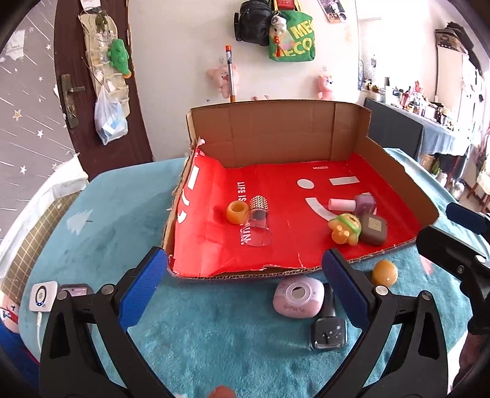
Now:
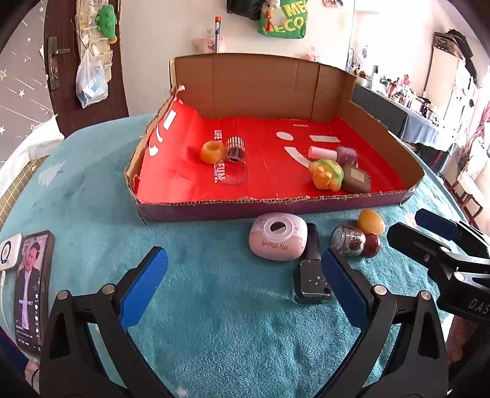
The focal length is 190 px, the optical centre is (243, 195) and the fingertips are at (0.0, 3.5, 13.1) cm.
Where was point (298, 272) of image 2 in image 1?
[314, 328]
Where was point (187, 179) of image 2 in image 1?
[215, 243]
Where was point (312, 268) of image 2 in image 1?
[326, 325]
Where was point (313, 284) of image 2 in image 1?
[326, 338]
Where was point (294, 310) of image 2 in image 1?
[310, 356]
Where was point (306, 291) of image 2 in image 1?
[320, 343]
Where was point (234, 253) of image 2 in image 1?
[260, 312]
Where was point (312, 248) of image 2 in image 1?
[328, 305]
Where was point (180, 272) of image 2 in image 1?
[215, 328]
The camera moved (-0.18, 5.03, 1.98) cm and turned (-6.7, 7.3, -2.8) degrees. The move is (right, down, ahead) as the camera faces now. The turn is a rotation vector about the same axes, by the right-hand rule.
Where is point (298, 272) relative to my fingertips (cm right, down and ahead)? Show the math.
Match in image 1: (314, 328)
Lens distortion: too large to triangulate
Estimated depth ≈ 14.0 cm
Right of the camera ≈ 4.5 cm
Down from the camera ≈ 6.2 cm
Offset = (right, down, depth) - fingertips = (4.5, 6.2, 14.0) - (0.0, 3.5, 13.1) = (4.5, 2.7, 0.9) cm
If I closed now, would that point be between the fingertips? no
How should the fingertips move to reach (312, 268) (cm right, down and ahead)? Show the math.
Match in image 1: (326, 325)
Lens distortion: too large to triangulate
Estimated depth ≈ 13.9 cm
Right of the camera ≈ 5.6 cm
Down from the camera ≈ 6.0 cm
Offset = (right, down, depth) - fingertips = (5.6, 6.0, 13.9) - (0.0, 3.5, 13.1) = (5.6, 2.5, 0.8) cm
If I closed now, would that point be between the fingertips? no
